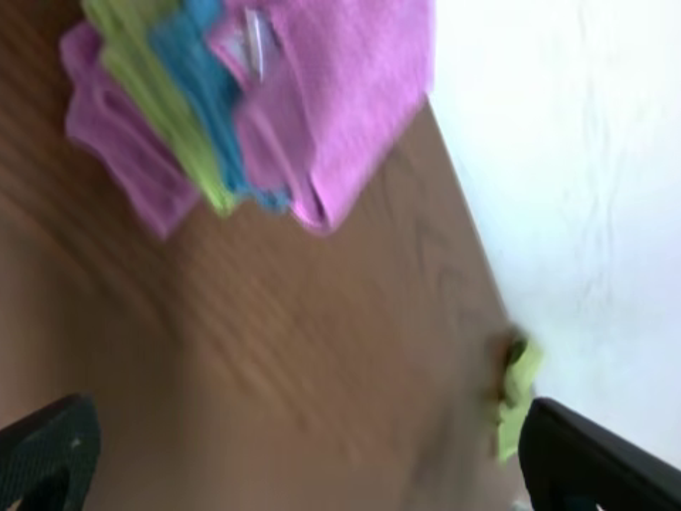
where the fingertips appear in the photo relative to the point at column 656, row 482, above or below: Above.
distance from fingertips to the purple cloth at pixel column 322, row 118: 123 mm.
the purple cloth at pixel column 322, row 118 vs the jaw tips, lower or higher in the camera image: Higher.
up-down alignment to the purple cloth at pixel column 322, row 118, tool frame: Up by 41 mm.
